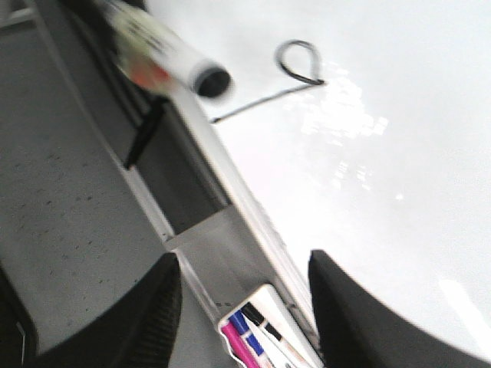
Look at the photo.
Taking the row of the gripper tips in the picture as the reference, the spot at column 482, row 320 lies below it.
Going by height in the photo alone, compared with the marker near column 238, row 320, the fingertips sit higher.
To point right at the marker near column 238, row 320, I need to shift 0.9 cm left and 25.2 cm down.
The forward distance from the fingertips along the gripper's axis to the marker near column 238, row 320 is 26.6 cm.
